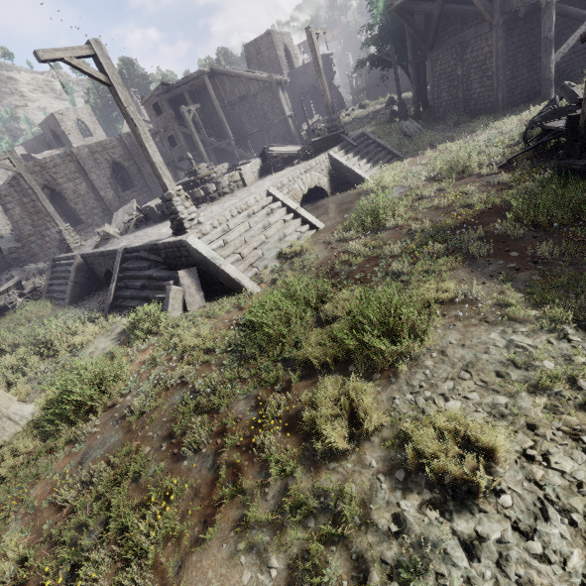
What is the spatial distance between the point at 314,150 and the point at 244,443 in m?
14.0

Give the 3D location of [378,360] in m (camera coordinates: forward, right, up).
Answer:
(4.19, 1.13, -0.89)

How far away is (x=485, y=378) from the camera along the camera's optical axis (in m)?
3.69

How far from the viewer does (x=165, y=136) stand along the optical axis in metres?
30.5

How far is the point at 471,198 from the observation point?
7.79m

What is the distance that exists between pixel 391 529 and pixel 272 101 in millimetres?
33151

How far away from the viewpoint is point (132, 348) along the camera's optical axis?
24.4 feet

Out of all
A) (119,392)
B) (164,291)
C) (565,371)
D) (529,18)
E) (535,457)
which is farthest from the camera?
(529,18)

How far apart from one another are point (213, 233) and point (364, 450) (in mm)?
7103

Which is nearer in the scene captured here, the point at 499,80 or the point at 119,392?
the point at 119,392

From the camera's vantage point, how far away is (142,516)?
12.1ft

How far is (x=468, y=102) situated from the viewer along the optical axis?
18.0 metres

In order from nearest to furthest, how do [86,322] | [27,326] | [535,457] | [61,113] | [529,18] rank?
[535,457]
[86,322]
[27,326]
[529,18]
[61,113]

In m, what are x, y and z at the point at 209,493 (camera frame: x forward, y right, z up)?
(3.65, -0.96, -2.31)

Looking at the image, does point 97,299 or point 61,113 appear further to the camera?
point 61,113

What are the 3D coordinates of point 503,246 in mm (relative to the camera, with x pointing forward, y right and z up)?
(5877, 3883, 861)

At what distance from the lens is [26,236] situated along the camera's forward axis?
26.3m

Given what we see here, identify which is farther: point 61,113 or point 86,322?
point 61,113

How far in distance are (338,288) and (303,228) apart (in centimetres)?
399

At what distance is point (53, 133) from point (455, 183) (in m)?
62.8

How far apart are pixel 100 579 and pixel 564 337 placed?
5658 mm

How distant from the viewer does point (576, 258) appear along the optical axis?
4906 mm

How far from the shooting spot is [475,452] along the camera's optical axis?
9.99 ft
